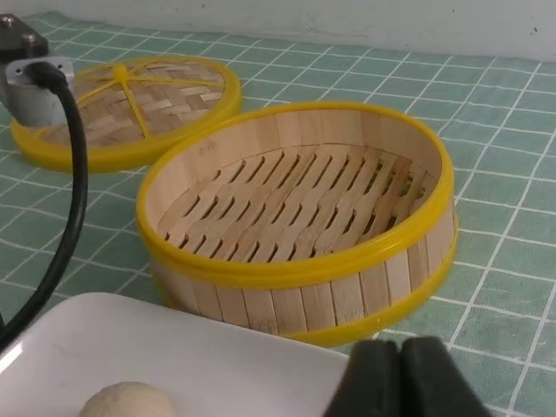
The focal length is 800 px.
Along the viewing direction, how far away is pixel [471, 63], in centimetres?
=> ~87.5 cm
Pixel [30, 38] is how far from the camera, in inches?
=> ~14.1 in
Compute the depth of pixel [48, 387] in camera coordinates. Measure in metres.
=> ~0.519 m
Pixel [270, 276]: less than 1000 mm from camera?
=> yes
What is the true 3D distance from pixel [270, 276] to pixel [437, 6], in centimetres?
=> ~50.9 cm
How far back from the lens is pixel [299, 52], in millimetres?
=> ~989 mm
